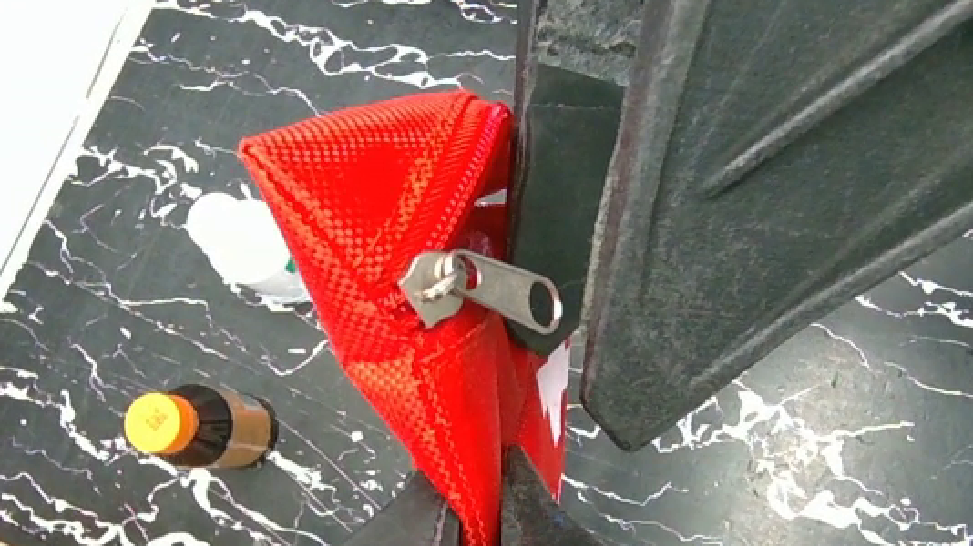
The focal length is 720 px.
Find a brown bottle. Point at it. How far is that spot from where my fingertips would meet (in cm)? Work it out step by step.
Where the fingertips would meet: pixel (484, 458), depth ≈ 14.9 cm
Brown bottle: pixel (201, 426), depth ≈ 35.5 cm
Ahead = object depth - fingertip depth = 35.5 - 14.9 = 20.6 cm
Right of the fingertips ≈ -14.4 cm
Down from the fingertips ≈ 1.1 cm
Straight-line distance = √(ahead² + right² + down²) = √(20.6² + (-14.4)² + 1.1²) = 25.2 cm
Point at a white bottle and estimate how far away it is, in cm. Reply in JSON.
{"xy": [237, 233], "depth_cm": 35.0}
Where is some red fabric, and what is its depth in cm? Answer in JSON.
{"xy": [374, 184], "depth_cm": 9.3}
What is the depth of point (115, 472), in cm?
43.9
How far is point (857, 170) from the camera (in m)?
0.091
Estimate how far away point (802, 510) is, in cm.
39.7
